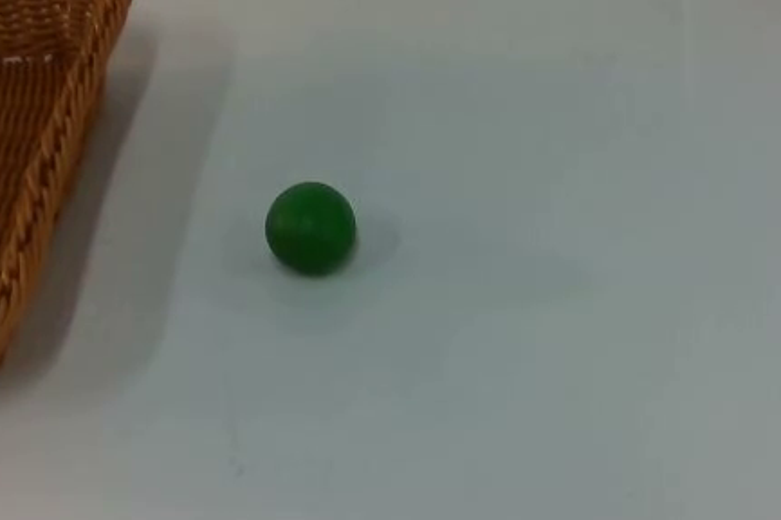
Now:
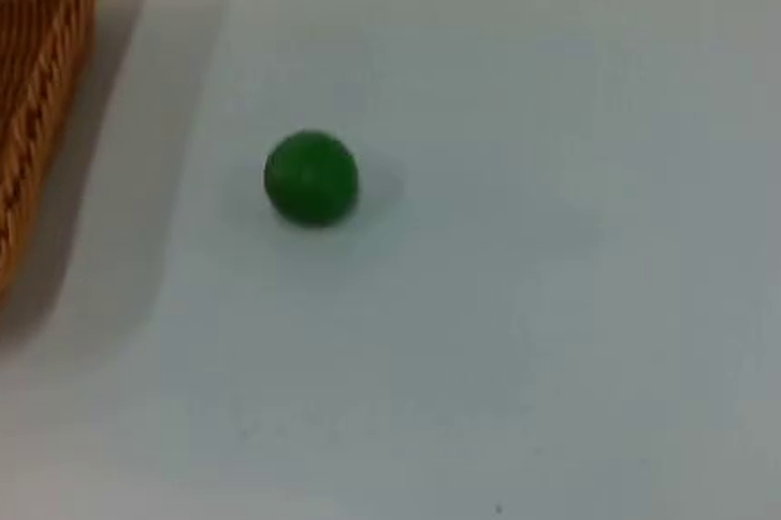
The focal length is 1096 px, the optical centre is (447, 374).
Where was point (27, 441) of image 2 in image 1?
[30, 477]
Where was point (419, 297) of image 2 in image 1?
[416, 340]
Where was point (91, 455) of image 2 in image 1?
[92, 491]
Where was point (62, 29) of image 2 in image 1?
[76, 86]
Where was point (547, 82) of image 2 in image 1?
[540, 141]
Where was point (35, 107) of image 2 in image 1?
[48, 158]
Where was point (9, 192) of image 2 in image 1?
[22, 236]
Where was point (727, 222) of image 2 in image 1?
[714, 272]
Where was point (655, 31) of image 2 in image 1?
[644, 95]
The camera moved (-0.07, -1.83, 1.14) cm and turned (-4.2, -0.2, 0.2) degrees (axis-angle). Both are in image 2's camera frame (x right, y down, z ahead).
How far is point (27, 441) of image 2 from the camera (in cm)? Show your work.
Same point in image 1: (30, 477)
Lens distortion: small
Without the rotation = (30, 477) rotated by (4.2, 0.2, -0.2) degrees = (36, 398)
Parallax in y = 398 − 441 = -43 px
Pixels from centre = 398 − 374 = 24 px
Depth = (focal length × move down − pixels from centre × move ahead) / parallax = (1096 × (-1.83) − 24 × 1.14) / (-43) = (-2005.68 − 27.36) / (-43) = -2033.04 / (-43) = 47.3 cm
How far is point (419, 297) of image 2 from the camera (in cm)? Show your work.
Same point in image 1: (416, 340)
Lens distortion: small
Without the rotation = (416, 340) rotated by (4.2, 0.2, -0.2) degrees = (419, 259)
Parallax in y = 259 − 297 = -38 px
Pixels from centre = 259 − 374 = -115 px
Depth = (focal length × move down − pixels from centre × move ahead) / parallax = (1096 × (-1.83) − (-115) × 1.14) / (-38) = (-2005.68 − (-131.1)) / (-38) = -1874.58 / (-38) = 49.3 cm
